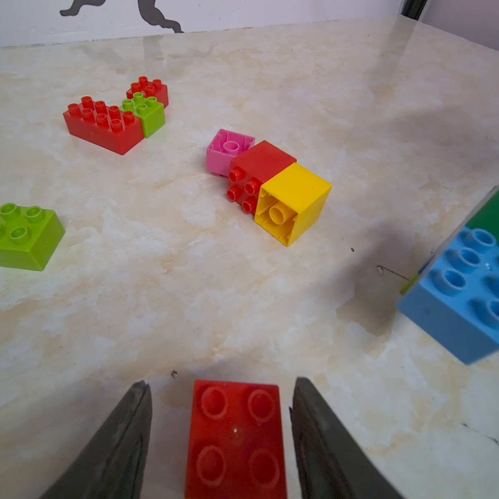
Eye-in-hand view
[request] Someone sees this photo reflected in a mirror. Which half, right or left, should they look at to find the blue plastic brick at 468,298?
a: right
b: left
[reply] b
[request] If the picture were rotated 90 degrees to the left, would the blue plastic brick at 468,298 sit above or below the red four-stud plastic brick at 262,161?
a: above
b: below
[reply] a
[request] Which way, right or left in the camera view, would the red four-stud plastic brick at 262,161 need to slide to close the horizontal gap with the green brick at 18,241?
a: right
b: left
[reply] b
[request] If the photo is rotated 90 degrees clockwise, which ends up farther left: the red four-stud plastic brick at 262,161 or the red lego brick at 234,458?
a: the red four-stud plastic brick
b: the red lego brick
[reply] b
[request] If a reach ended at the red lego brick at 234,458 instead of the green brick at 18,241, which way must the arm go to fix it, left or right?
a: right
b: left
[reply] b
